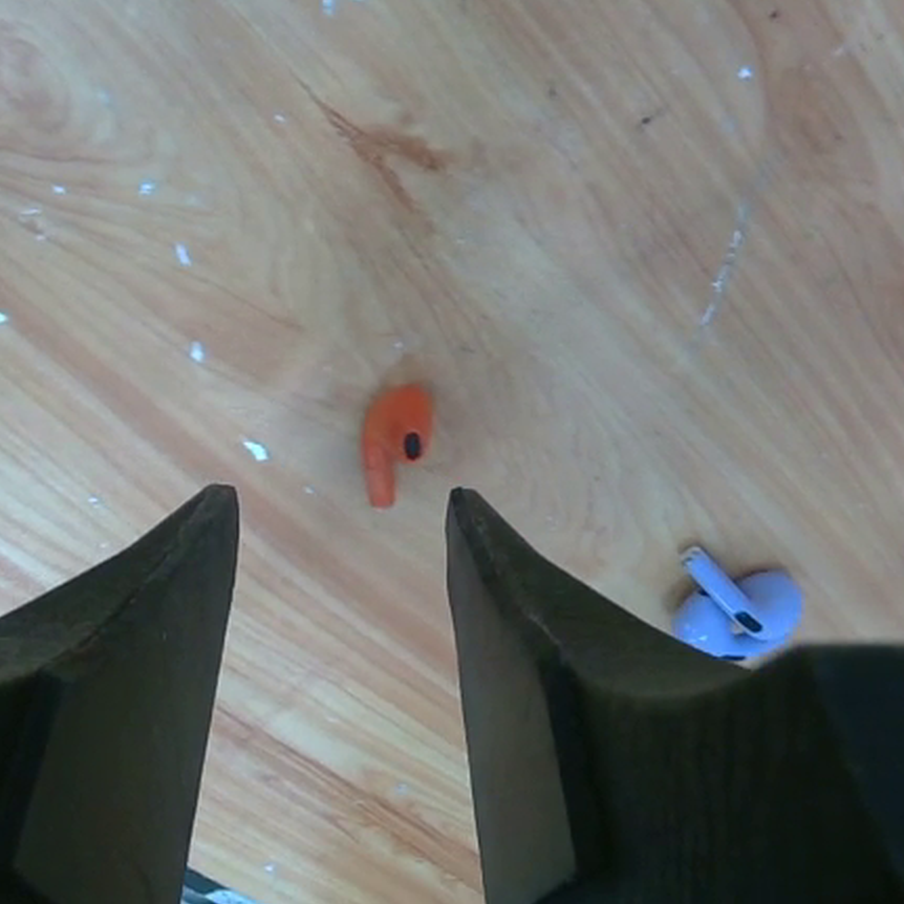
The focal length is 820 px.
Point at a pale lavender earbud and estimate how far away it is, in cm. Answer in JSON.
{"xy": [739, 619], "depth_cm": 19.3}
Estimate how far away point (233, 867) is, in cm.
26.5
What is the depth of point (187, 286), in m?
0.160
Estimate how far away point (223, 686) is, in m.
0.220
